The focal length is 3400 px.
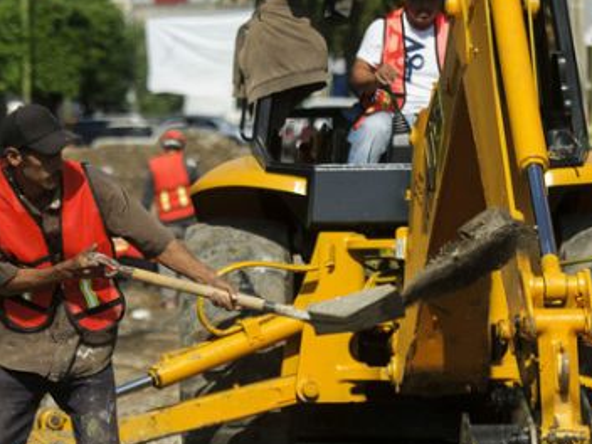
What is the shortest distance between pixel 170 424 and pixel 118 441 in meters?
1.93

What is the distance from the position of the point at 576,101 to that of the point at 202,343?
198 centimetres

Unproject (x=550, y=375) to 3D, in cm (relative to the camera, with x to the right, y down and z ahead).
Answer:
(78, 47, 1033)

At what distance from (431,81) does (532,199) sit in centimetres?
487

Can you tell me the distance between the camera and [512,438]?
10779 mm

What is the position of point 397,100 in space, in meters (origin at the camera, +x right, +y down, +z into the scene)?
(0.46, -0.55, 15.27)

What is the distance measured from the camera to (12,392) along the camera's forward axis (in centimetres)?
1295

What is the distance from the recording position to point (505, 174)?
35.2 ft

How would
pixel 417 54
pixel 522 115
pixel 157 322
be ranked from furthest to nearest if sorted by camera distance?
1. pixel 157 322
2. pixel 417 54
3. pixel 522 115

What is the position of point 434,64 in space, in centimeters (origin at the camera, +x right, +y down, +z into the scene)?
(62, -70, 1520)

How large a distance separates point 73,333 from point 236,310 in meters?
0.70

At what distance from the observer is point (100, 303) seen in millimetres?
12929

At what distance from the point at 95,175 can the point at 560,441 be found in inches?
132

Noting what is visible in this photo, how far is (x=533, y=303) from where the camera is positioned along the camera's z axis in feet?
33.9

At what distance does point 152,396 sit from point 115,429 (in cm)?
1002

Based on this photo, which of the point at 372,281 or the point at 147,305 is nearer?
the point at 372,281

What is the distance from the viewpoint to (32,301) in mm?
12854

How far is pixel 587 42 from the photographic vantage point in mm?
40498

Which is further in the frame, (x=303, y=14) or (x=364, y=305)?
(x=303, y=14)

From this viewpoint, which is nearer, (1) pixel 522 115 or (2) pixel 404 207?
(1) pixel 522 115

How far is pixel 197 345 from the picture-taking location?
49.8ft

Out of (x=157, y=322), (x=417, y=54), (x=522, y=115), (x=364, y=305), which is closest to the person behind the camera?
(x=522, y=115)

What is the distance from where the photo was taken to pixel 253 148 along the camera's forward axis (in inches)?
633
